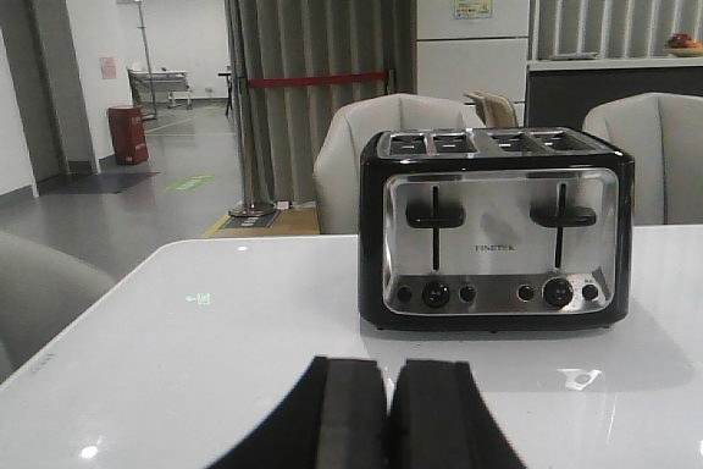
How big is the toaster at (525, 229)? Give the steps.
True size ≈ 25.1 cm
Edges: (359, 229), (630, 229)
Size in pixels = 630 - 359 = 271 px
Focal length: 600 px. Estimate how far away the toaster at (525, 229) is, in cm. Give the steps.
Depth = focal length · true size / size in pixels = 600 · 25.1 / 271 = 55.6 cm
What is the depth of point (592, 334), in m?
0.596
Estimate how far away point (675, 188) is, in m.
1.406
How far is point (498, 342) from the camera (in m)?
0.581
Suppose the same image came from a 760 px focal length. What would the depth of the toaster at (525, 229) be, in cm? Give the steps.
Depth = focal length · true size / size in pixels = 760 · 25.1 / 271 = 70.4 cm
